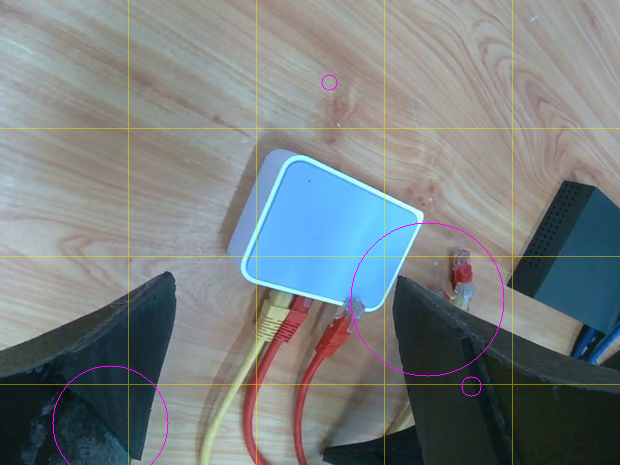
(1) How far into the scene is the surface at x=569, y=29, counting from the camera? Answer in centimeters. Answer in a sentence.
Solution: The range from the camera to the surface at x=569, y=29 is 30.2 centimetres.
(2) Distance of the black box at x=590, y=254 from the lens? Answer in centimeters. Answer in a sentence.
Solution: Measured from the camera, the black box at x=590, y=254 is 36.1 centimetres away.
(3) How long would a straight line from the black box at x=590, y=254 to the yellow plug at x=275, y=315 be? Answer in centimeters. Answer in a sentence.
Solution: Taking depth into account, the black box at x=590, y=254 and the yellow plug at x=275, y=315 are 28.5 centimetres apart.
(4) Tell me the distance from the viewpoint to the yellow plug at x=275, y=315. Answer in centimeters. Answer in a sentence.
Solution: From the lens, the yellow plug at x=275, y=315 is about 23.6 centimetres away.
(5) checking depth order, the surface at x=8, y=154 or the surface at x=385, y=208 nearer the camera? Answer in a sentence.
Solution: Of the surface at x=8, y=154 and the surface at x=385, y=208, nearest the camera position is the surface at x=8, y=154.
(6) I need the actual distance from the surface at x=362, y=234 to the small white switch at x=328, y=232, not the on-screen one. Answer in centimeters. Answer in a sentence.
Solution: The surface at x=362, y=234 and the small white switch at x=328, y=232 are 2.3 centimetres apart.
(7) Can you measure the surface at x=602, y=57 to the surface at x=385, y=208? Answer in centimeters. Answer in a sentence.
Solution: In the real scene, the surface at x=602, y=57 and the surface at x=385, y=208 are separated by 23.2 centimetres, point to point.
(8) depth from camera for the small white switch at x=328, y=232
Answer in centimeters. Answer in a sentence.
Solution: The small white switch at x=328, y=232 lies at roughly 22.7 centimetres from the camera.
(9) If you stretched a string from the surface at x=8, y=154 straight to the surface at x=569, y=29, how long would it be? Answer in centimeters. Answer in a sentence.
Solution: The Euclidean distance from the surface at x=8, y=154 to the surface at x=569, y=29 measures 35.2 centimetres.
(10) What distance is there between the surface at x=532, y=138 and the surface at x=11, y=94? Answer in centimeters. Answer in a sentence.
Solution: distance from the surface at x=532, y=138 to the surface at x=11, y=94 is roughly 32.6 centimetres
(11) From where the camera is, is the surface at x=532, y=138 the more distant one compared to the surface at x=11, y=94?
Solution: yes
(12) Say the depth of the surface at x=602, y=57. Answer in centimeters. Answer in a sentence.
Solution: Looking through the camera, the surface at x=602, y=57 is about 32.9 centimetres away.
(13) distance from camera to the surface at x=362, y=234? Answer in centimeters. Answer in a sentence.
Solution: The z-distance from the camera to the surface at x=362, y=234 is 23.9 centimetres.
